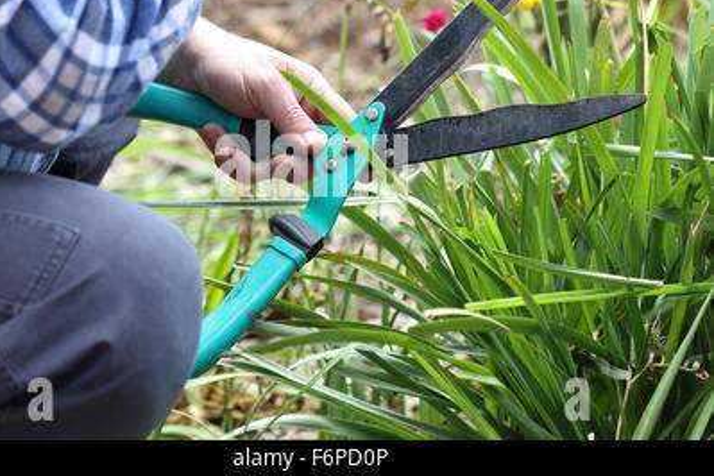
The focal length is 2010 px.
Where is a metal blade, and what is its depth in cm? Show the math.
Position in the image: (501, 127)
Endpoints: (387, 153), (645, 101)
Span in pixels = sqrt((645 - 387)^2 + (153 - 101)^2) = 263 px
Real span ≈ 21.2 cm
Distance from the camera = focal length * real span / span in pixels = 2010 * 21.2 / 263 = 162.0 cm
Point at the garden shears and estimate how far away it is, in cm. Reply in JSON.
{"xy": [371, 127], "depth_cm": 164.2}
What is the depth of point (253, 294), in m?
1.60
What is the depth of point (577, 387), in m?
1.67
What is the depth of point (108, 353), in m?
1.43
